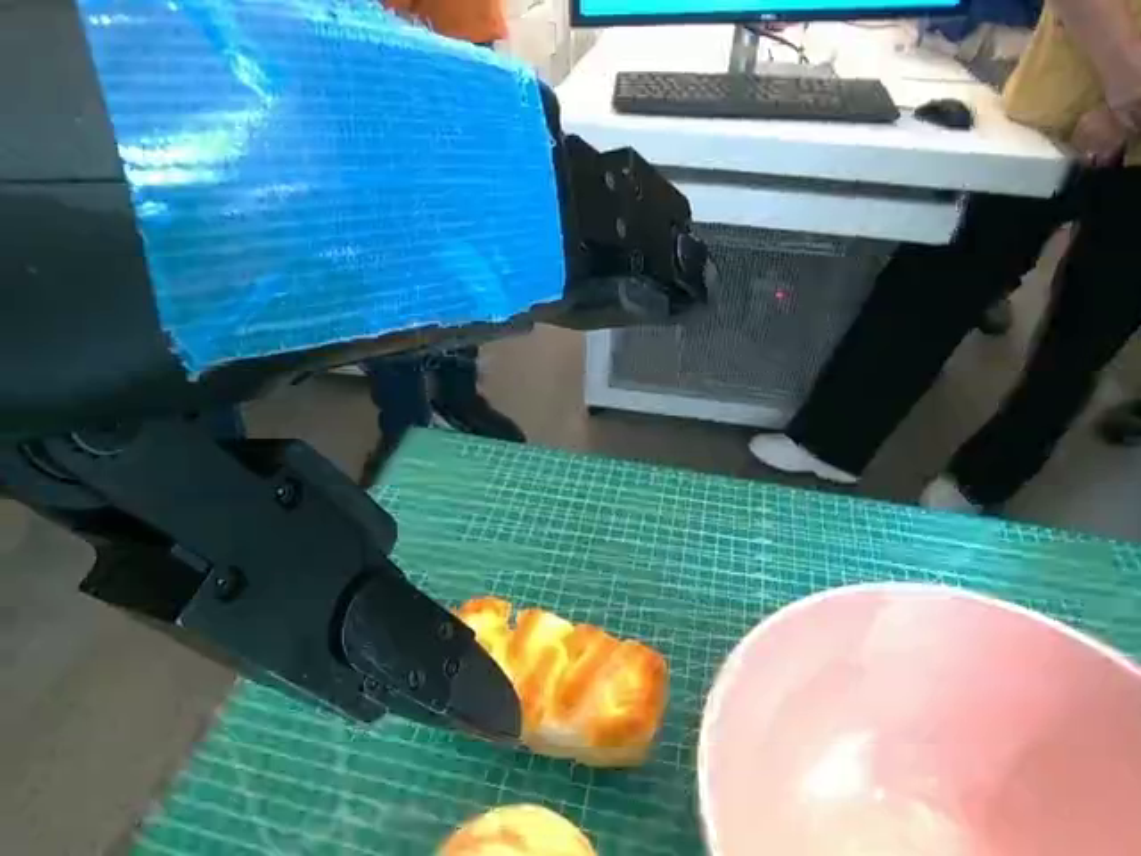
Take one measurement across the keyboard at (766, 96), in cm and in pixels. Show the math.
True size ≈ 41.9 cm
Opposite edges: (614, 91), (892, 101)
Size in the image = √((892 − 614)² + (101 − 91)²) = 278 px
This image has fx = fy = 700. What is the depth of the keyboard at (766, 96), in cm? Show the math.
Distance from the camera = focal length × true size / size in the image = 700 × 41.9 / 278 = 105.5 cm
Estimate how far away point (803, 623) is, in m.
0.28
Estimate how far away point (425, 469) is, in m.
0.49
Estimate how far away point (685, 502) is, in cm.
47.8
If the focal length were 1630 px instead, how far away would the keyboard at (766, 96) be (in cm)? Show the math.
Distance from the camera = focal length × true size / size in the image = 1630 × 41.9 / 278 = 245.7 cm
